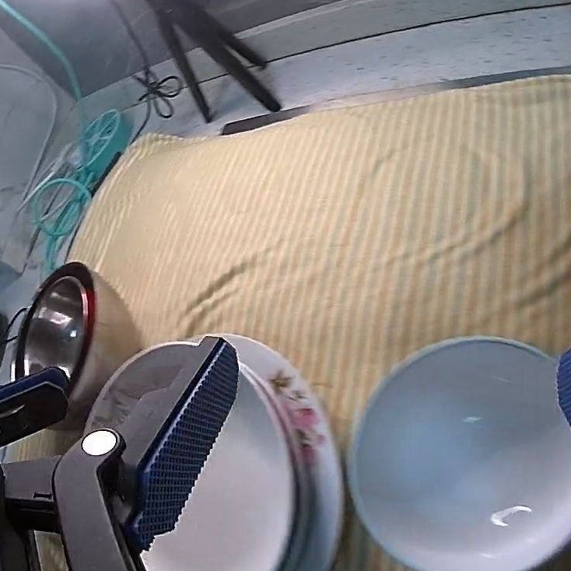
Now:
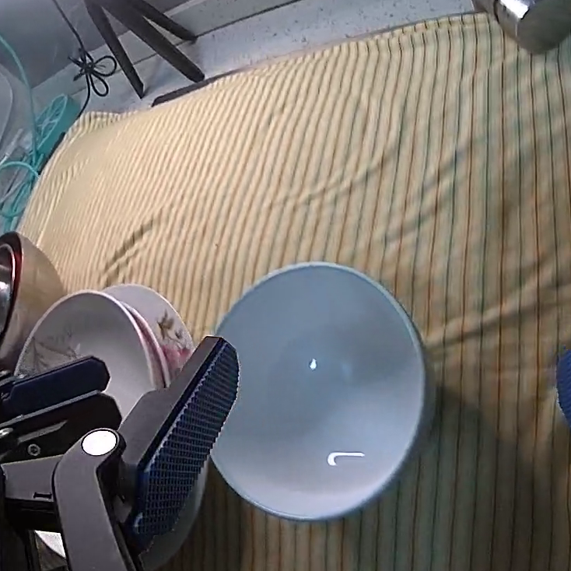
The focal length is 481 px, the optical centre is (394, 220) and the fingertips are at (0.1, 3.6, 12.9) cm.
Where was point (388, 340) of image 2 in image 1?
[533, 403]
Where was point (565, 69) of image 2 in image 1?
out of view
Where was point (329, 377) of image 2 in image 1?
[480, 442]
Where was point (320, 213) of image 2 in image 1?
[448, 272]
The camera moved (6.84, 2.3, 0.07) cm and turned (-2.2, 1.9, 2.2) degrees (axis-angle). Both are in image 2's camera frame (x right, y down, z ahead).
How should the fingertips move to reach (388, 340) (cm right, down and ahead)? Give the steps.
In image 1: (533, 403)
Lens distortion: too large to triangulate
Depth ≈ 19.7 cm
Right of the camera = (x − centre x) × depth / focal length = (388 − 394) × 19.7 / 481 = -0.2 cm
Down from the camera = (y − centre y) × depth / focal length = (340 − 220) × 19.7 / 481 = 4.9 cm
Offset = (right, down, depth) − fingertips = (-0.2, 4.9, 19.7) − (0.1, 3.6, 12.9) = (-0.3, 1.3, 6.8) cm
Would the fingertips close on that exact spot? no
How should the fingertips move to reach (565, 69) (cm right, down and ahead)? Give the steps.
In image 1: out of view, so can't triangulate
Depth ≈ 27.0 cm
Right of the camera ≈ 10.5 cm
Down from the camera ≈ -9.2 cm
Offset = (right, down, depth) − fingertips = (10.5, -9.2, 27.0) − (0.1, 3.6, 12.9) = (10.4, -12.8, 14.1) cm
Would the fingertips close on that exact spot? no
